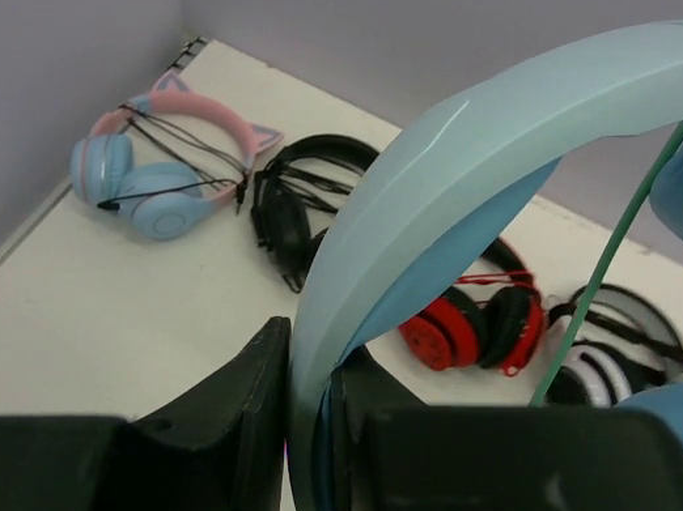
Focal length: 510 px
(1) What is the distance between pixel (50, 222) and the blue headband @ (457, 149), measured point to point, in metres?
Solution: 0.563 meters
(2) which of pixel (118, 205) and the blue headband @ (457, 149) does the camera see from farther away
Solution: pixel (118, 205)
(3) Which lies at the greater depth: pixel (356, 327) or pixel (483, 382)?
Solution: pixel (483, 382)
